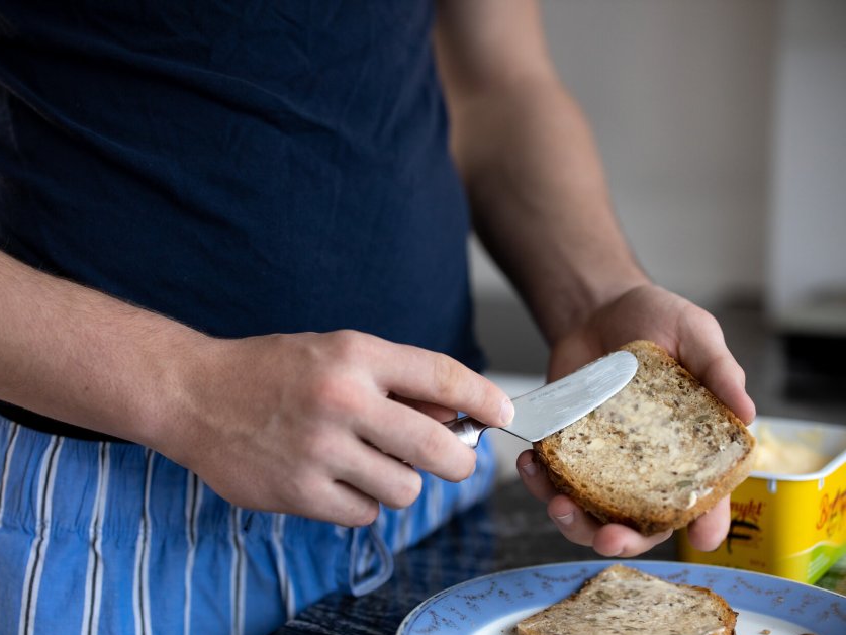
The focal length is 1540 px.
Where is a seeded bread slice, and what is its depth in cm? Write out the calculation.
Position in the image: (652, 449)
Edges: (550, 474), (745, 427)
Span in pixels = √((745 − 550)² + (474 − 427)²) = 201 px
True span ≈ 10.7 cm
Distance = focal length × true span / span in pixels = 1540 × 10.7 / 201 = 82.0 cm
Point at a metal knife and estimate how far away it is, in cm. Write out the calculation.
Position in the image: (557, 399)
Edges: (462, 441), (636, 367)
Span in pixels = √((636 − 462)² + (441 − 367)²) = 189 px
True span ≈ 9.8 cm
Distance = focal length × true span / span in pixels = 1540 × 9.8 / 189 = 79.9 cm
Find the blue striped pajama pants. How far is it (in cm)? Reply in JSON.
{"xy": [115, 561], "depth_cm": 83.8}
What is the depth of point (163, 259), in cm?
82.5
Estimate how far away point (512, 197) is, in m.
1.046
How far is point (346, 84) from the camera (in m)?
0.879
